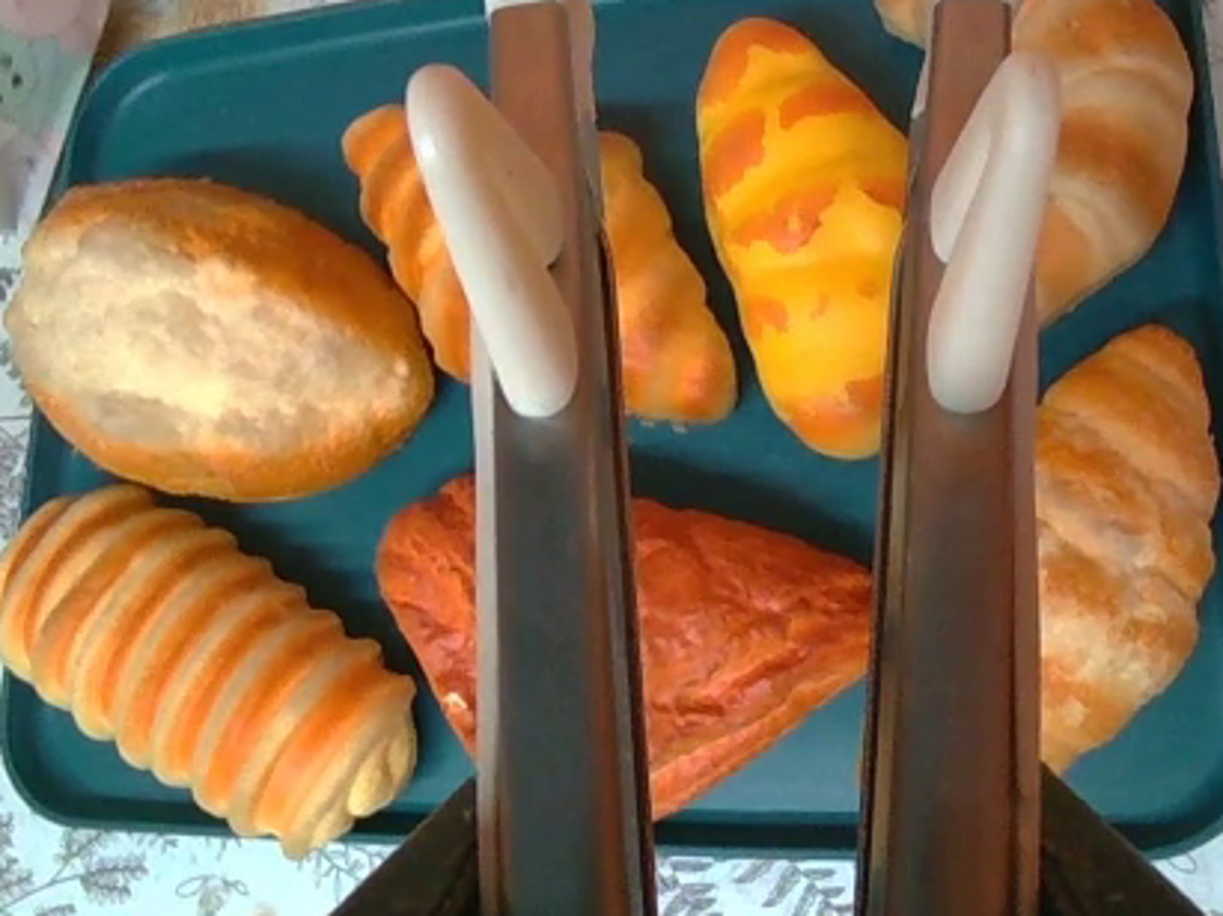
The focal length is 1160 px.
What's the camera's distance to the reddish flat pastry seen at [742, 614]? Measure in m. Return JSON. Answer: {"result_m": 0.29}
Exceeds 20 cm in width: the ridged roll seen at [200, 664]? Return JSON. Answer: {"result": false}
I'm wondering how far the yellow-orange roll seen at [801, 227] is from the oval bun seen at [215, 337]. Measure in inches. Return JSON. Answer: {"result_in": 6}
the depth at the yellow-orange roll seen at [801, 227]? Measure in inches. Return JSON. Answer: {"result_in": 12}
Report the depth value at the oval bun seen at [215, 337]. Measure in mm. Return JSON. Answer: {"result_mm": 321}
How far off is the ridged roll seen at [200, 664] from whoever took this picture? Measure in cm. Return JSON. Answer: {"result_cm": 32}
